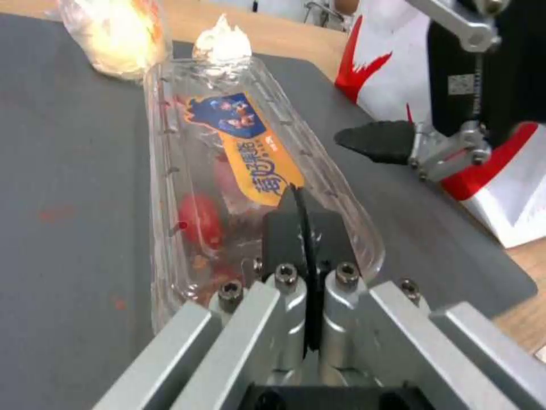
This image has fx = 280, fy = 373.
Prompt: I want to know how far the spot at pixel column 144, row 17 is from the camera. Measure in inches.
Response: 10.5in

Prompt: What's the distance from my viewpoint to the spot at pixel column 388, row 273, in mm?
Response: 197mm

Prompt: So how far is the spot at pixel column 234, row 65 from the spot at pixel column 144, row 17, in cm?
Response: 10.5cm

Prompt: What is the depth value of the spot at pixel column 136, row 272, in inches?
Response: 5.8in

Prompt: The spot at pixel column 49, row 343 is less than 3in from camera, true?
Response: No

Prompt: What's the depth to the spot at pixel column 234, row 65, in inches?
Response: 13.3in

